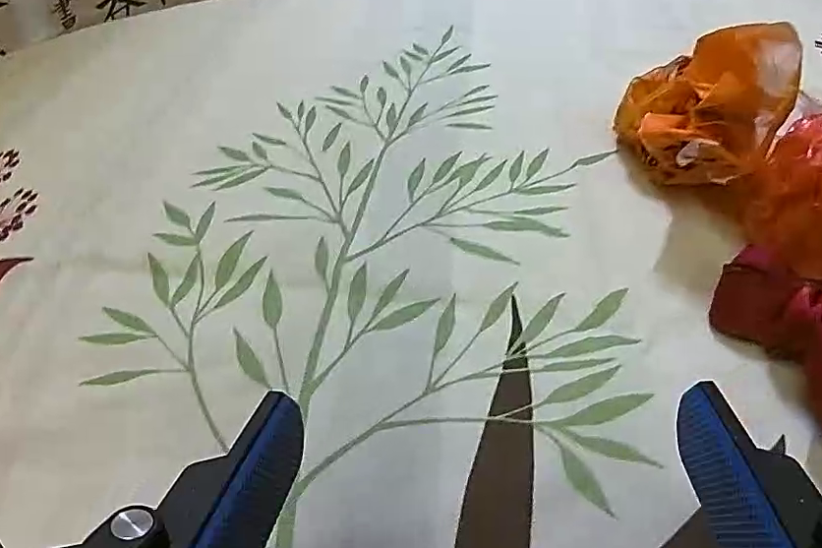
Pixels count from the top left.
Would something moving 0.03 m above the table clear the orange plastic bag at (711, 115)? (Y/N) N
